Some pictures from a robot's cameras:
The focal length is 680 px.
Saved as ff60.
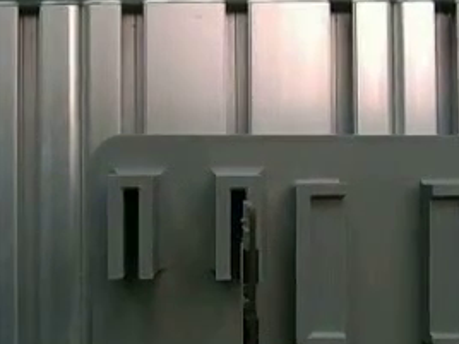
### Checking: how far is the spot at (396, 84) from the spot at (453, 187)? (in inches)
1.8

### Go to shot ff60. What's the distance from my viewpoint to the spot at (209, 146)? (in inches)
9.8

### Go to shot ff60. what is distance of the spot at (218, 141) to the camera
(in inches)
9.8

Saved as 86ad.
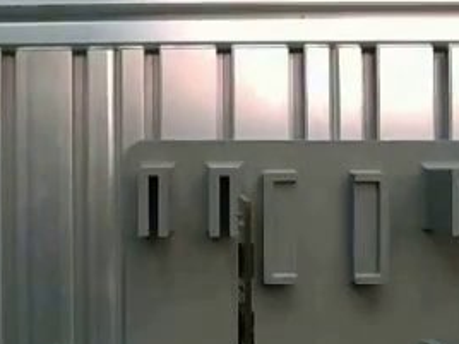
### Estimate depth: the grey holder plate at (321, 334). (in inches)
14.4

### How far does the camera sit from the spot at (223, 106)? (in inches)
14.6

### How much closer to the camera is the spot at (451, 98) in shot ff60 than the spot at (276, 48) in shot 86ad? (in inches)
4.3

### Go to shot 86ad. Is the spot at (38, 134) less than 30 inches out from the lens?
Yes

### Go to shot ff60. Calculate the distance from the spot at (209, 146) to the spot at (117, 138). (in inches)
1.3

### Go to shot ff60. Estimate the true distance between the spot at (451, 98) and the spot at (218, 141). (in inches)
3.6

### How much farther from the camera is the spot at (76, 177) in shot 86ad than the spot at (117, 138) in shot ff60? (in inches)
4.7

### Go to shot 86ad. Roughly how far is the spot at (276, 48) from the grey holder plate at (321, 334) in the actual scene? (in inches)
6.1

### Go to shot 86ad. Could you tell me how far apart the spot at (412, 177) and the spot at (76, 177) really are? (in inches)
7.1

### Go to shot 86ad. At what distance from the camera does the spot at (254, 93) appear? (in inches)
14.5

